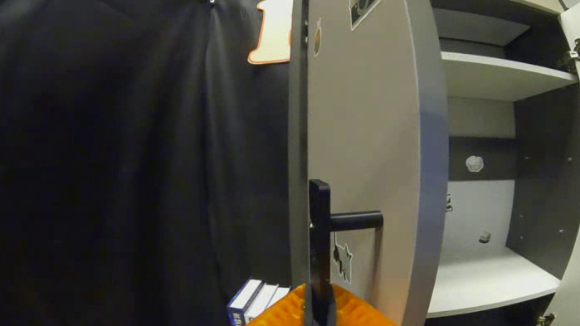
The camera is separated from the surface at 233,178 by 94.9 cm.
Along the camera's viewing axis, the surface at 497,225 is 40.3 cm out.
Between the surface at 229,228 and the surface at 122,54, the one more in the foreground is the surface at 122,54.
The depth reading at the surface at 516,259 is 33.1 cm.
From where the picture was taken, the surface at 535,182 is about 31.7 cm away.
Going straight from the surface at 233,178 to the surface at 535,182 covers 89.7 cm.
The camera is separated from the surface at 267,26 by 84.2 cm.
